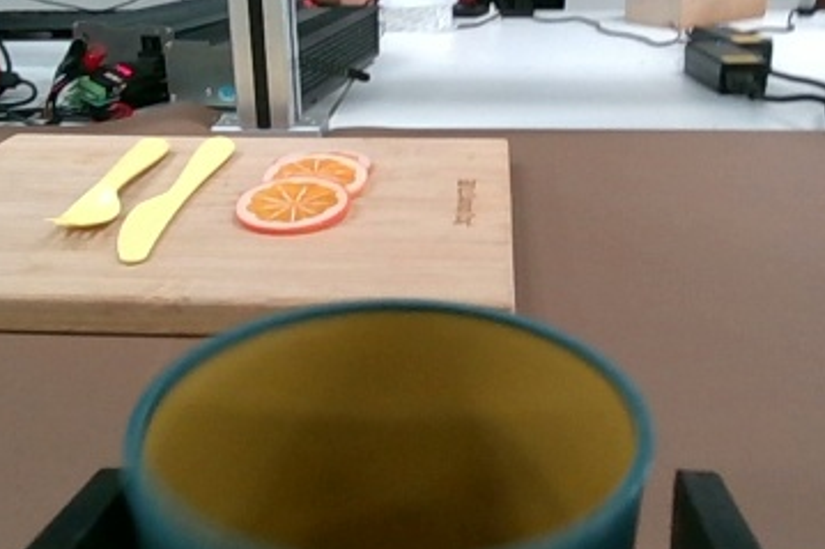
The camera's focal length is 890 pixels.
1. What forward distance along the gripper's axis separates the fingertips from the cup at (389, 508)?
0.3 inches
